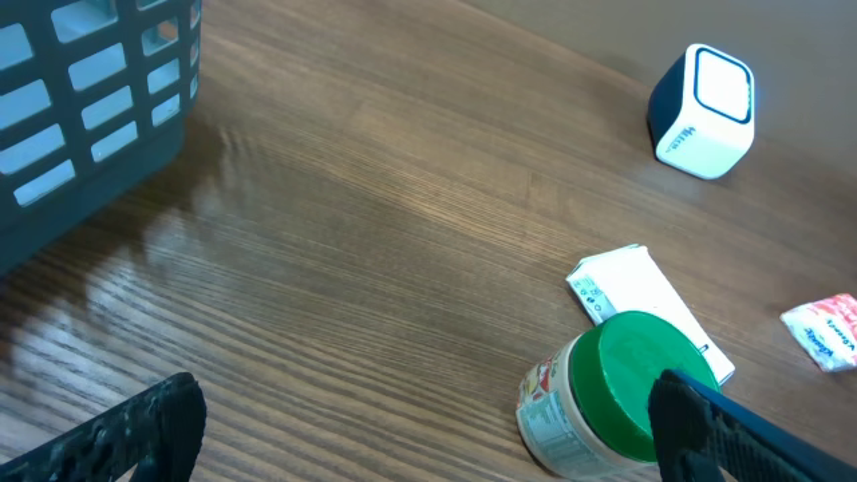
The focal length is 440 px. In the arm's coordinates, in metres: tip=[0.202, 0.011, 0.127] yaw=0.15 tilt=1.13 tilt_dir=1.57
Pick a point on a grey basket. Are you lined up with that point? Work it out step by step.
Grey basket: at (99, 55)
Where the gripper would land if it went straight down: below the picture
Offset right in the picture: about -0.128 m
Offset up in the picture: about 0.134 m
Picture right, in the arm's axes = (cos(yaw), sin(yaw)) = (cos(0.15), sin(0.15)) = (0.989, 0.149)
Picture up, in the arm's axes = (-sin(yaw), cos(yaw)) = (-0.149, 0.989)
Move = offset right * picture right + offset up * picture up = -0.128 * (0.989, 0.149) + 0.134 * (-0.149, 0.989) = (-0.147, 0.113) m
New position = tip + move = (0.202, 0.011) + (-0.147, 0.113) = (0.055, 0.124) m
Length of the move = sqrt((-0.147)^2 + 0.113^2) = 0.185 m
Lined up (within 0.02 m)? 0.185 >= 0.02, so no
